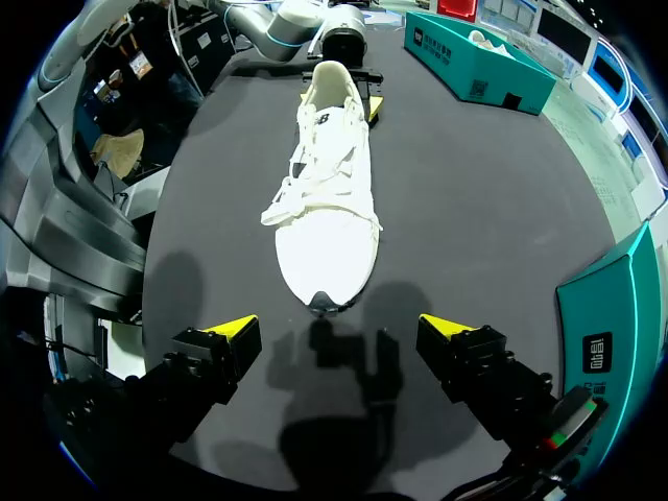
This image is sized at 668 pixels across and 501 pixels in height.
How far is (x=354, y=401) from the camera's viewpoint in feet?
0.593

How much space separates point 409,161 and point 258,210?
0.218 m

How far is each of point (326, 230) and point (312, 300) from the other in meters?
0.062

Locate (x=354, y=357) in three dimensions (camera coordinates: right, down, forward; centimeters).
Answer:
(1.6, 11.8, 20.0)

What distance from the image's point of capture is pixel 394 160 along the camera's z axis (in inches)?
11.43

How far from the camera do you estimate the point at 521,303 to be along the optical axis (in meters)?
0.197

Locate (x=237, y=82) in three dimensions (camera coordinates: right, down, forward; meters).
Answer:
(-0.281, -0.436, 0.453)

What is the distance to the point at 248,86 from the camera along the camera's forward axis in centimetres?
43.1

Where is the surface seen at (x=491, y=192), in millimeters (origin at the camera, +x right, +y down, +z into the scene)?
(220, -68, 259)

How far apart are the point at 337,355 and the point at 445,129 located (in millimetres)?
371

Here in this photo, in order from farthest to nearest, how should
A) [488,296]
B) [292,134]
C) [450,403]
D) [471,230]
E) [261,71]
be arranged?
[261,71]
[292,134]
[471,230]
[488,296]
[450,403]

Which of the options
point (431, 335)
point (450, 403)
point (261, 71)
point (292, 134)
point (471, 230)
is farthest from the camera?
point (261, 71)

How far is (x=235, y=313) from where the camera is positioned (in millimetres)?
225

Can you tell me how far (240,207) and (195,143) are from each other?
23.7cm

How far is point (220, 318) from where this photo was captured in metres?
0.223

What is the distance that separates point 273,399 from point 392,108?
1.539ft

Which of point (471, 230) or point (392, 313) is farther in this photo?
point (471, 230)

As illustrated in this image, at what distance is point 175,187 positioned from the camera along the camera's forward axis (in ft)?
1.031

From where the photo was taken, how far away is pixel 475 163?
0.921 ft

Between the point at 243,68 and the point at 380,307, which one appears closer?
the point at 380,307

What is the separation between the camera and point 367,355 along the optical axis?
0.200 meters

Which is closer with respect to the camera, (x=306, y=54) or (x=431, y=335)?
(x=431, y=335)

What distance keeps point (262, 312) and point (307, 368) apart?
3.09 inches
